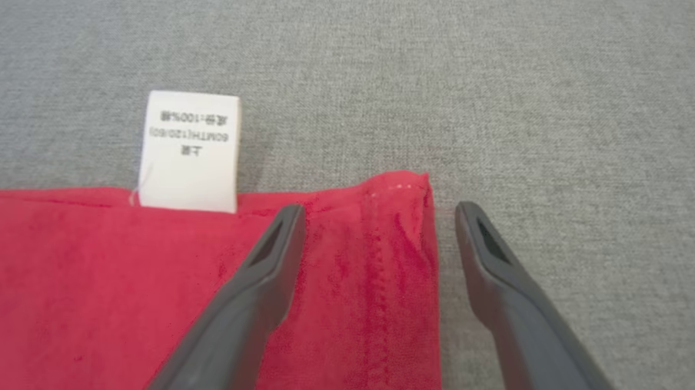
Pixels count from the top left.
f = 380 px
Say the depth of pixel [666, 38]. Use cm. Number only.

13.4

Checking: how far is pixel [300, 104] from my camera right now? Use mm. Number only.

133

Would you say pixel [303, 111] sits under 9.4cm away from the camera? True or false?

False

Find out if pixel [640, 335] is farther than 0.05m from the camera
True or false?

True

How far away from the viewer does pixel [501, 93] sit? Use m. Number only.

0.127

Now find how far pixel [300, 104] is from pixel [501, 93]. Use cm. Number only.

7.0

